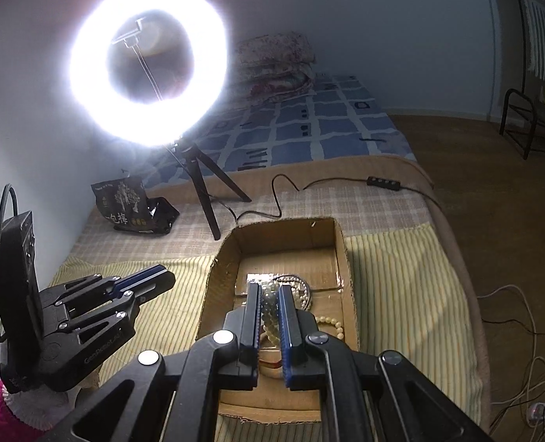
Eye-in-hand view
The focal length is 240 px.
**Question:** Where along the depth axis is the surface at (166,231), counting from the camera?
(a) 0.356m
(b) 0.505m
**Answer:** b

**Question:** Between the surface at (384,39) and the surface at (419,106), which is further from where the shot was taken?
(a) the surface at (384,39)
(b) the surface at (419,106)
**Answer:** b

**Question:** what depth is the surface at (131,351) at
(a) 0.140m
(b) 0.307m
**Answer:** b

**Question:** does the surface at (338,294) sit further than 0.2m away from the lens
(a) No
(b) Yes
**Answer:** b

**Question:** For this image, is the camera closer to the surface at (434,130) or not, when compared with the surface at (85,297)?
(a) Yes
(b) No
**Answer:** b

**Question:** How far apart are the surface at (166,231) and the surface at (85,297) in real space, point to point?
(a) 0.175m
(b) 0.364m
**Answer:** b

